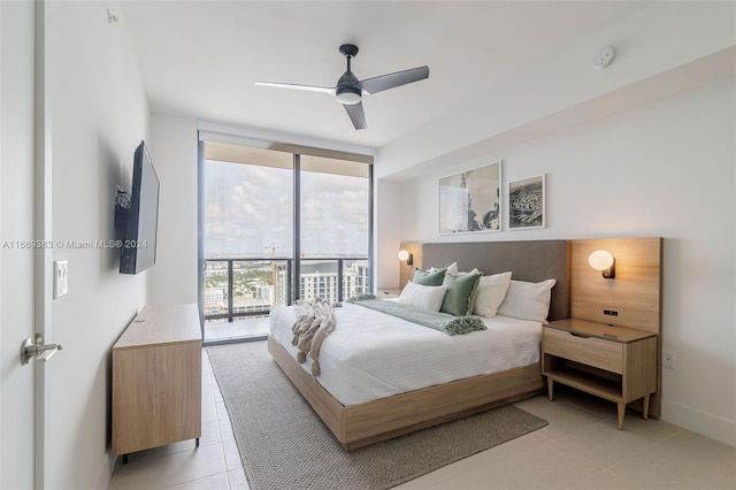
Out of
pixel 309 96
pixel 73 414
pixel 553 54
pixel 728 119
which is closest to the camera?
pixel 73 414

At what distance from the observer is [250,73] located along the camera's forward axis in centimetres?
321

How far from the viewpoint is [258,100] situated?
3809 millimetres

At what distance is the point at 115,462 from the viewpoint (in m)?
2.09

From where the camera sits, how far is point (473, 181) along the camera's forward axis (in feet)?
14.4

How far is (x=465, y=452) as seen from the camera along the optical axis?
2.22 metres

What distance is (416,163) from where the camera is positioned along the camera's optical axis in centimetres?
470

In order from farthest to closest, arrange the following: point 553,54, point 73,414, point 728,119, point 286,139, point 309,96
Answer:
1. point 286,139
2. point 309,96
3. point 553,54
4. point 728,119
5. point 73,414

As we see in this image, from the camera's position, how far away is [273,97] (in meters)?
3.71

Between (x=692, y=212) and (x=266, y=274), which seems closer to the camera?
(x=692, y=212)

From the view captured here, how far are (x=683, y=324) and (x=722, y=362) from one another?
0.97ft

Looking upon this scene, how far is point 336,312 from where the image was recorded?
3590 mm

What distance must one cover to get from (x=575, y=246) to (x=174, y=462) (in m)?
3.45

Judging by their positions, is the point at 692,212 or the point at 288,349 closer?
the point at 692,212

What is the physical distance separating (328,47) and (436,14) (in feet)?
2.81

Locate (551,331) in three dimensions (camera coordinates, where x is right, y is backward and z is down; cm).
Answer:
(149, -290, 70)

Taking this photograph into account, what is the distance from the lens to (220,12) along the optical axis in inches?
94.6

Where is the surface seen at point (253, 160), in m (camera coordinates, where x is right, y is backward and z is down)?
(-1.57, -4.91, -1.16)

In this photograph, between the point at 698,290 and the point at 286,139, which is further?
the point at 286,139

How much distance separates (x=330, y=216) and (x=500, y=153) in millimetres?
2586

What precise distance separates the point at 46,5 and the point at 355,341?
7.09 feet

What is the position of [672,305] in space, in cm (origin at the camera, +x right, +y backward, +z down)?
(222, -262, 44)

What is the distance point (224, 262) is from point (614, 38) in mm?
4625
